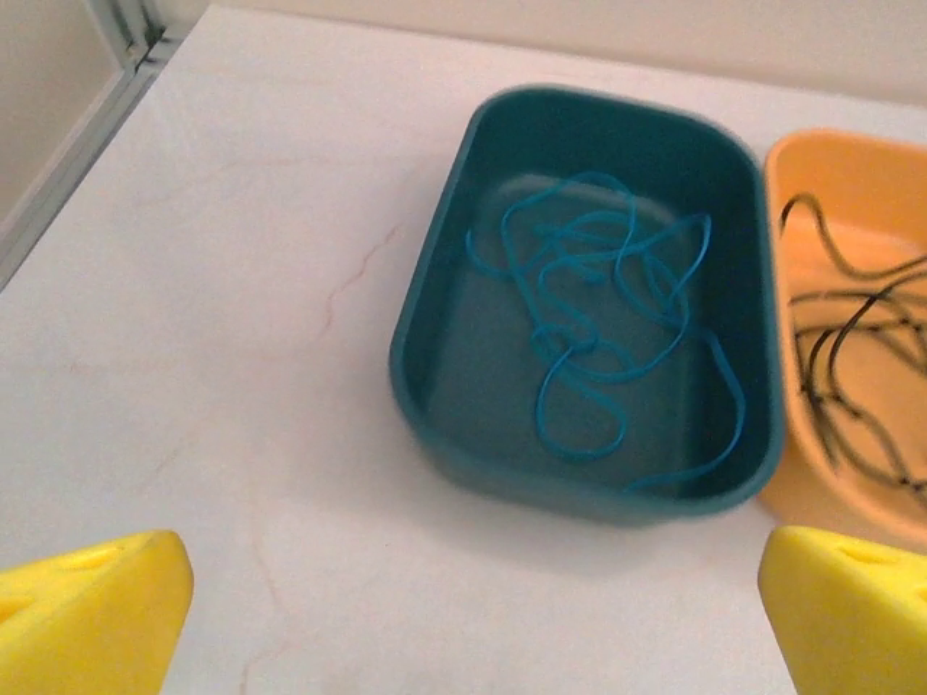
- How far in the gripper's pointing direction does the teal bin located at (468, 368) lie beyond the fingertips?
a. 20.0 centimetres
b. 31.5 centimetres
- a.
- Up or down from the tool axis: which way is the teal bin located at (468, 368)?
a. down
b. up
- a.
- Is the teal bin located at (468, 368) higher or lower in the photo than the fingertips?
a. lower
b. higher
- b.
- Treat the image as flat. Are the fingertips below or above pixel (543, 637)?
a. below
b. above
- b.
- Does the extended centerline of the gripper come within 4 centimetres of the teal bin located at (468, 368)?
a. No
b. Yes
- a.
